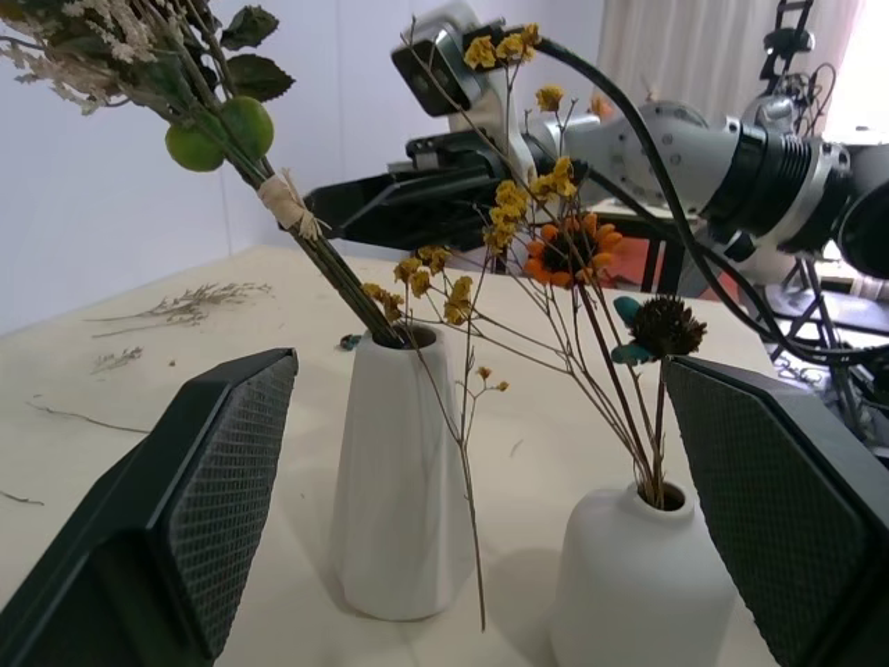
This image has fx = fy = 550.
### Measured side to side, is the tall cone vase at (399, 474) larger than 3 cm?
yep

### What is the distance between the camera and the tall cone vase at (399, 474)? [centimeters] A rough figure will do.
About 25 cm.

